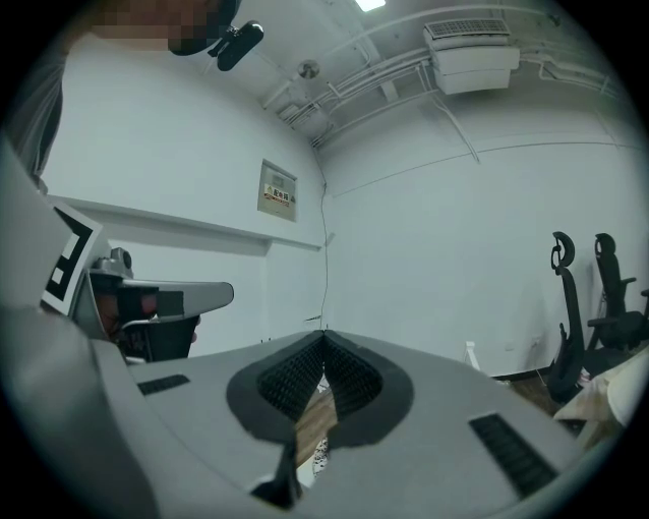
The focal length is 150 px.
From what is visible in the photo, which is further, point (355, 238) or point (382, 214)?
point (355, 238)

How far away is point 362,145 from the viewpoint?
1.535 m

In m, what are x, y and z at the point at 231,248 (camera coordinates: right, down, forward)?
(-0.683, -0.078, 1.024)

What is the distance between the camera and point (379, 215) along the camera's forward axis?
1.404 metres

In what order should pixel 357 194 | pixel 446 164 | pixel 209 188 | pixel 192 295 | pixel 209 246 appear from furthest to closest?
pixel 357 194, pixel 446 164, pixel 209 246, pixel 209 188, pixel 192 295

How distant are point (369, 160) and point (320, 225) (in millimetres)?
917

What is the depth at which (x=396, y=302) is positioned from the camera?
1262 mm

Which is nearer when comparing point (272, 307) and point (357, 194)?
point (272, 307)

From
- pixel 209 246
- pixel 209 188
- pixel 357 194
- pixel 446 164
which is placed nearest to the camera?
pixel 209 188

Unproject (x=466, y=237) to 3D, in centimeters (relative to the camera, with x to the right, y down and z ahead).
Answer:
(111.3, -17.1, 94.7)

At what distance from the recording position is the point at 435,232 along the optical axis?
1097mm

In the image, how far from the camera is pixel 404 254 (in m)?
1.252

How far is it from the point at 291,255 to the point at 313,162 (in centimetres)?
127.1

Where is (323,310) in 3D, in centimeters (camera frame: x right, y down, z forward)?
(-0.5, 54.5, 157.9)

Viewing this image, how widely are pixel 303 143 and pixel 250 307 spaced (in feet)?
6.291

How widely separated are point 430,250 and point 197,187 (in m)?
1.732

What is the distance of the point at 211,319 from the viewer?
840 millimetres

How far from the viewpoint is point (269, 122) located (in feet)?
3.973

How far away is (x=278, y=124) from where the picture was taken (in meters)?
1.313

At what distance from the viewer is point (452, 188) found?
1.010 m

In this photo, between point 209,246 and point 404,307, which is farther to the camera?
point 404,307

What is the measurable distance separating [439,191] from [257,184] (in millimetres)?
1521

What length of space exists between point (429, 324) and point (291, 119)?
2497 millimetres
